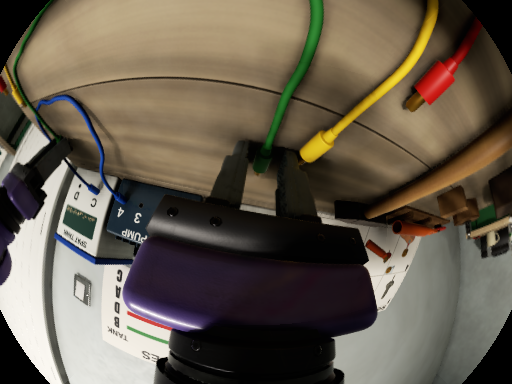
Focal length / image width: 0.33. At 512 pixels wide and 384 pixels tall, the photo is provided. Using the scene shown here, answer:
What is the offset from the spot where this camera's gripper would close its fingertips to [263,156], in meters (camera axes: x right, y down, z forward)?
(-0.001, 0.000, -0.012)

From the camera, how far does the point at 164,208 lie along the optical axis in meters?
0.061

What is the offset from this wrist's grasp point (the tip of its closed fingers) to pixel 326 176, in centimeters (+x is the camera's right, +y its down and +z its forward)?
(7.1, 1.3, 2.5)

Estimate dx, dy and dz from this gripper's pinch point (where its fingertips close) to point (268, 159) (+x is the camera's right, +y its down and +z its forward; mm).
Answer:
(3, 3, -11)

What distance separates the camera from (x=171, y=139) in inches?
5.86

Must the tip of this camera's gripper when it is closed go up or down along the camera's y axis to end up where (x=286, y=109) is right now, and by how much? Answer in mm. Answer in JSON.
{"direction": "up", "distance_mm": 26}

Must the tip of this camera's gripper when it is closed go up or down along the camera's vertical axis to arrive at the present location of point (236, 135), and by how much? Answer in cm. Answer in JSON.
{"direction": "up", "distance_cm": 1.8}

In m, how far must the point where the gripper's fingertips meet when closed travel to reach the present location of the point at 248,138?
0.024

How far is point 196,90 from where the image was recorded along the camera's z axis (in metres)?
0.095

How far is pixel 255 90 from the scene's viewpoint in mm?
93

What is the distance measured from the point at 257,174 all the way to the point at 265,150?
0.135 ft

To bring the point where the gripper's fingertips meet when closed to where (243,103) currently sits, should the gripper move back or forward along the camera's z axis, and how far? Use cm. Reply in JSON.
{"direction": "back", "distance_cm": 4.6}

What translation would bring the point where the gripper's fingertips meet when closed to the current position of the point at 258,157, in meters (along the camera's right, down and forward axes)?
(-0.005, 0.001, -0.010)

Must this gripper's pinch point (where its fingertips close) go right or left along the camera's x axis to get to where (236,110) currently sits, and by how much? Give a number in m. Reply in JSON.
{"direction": "left", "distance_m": 0.021}

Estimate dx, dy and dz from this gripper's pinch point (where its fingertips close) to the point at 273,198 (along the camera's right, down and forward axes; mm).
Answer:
(20, 40, 107)

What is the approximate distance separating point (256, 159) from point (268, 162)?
0.035 ft

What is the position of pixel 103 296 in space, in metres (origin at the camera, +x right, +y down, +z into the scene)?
(-0.454, 0.311, 0.287)

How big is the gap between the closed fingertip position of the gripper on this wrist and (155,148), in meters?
0.124

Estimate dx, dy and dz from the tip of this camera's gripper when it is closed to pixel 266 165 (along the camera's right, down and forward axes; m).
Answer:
(0.002, 0.006, -0.002)
